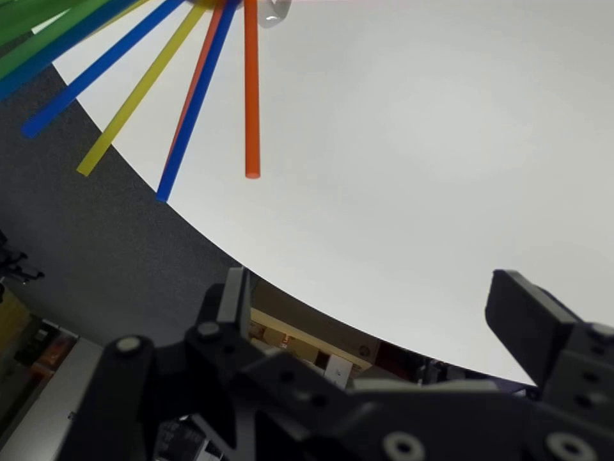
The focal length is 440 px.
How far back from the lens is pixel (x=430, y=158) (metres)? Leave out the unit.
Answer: 0.466
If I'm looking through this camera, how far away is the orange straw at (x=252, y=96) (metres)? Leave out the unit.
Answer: 0.242
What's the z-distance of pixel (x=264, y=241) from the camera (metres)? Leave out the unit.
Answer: 0.719
